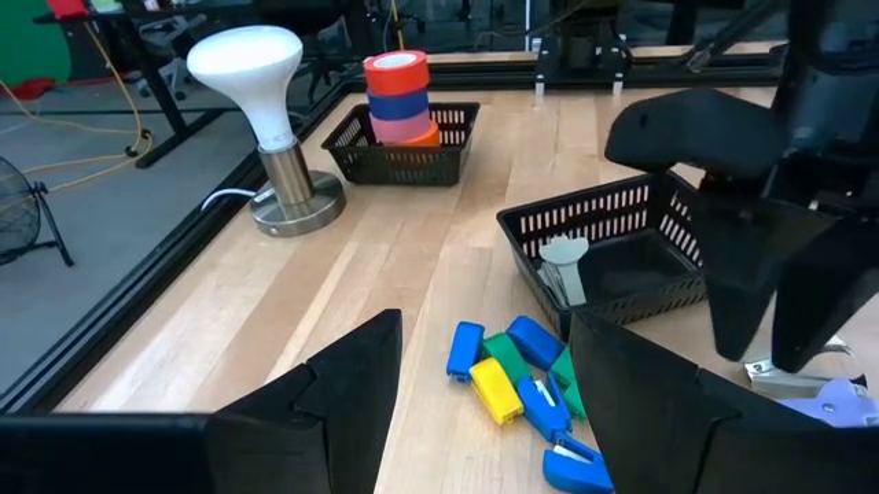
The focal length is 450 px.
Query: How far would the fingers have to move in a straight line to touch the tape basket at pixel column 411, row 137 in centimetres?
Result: 38.6 cm in a straight line.
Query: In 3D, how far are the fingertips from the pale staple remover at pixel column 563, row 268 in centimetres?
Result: Close to 22.5 cm.
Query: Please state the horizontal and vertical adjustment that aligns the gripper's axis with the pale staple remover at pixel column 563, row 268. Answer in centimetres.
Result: Move 7.6 cm to the right and 6.5 cm down.
